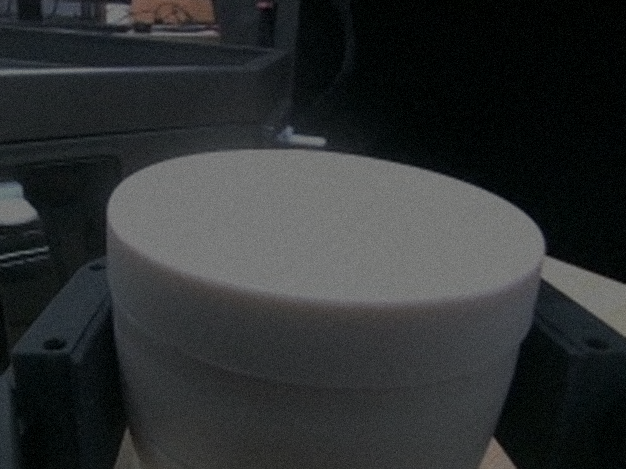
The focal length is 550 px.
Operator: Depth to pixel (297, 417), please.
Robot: ~6.0 centimetres
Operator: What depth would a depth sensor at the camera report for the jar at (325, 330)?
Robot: ~5.6 centimetres
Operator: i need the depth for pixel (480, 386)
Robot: ~6.7 centimetres
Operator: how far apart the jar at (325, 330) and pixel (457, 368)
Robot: ~1.7 centimetres
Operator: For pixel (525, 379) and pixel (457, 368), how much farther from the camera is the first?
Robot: ~2.0 centimetres
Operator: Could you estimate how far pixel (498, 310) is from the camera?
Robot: ~6.4 centimetres
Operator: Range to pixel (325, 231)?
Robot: ~7.1 centimetres
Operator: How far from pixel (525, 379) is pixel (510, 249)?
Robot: ~2.3 centimetres
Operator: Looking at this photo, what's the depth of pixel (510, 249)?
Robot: ~7.2 centimetres
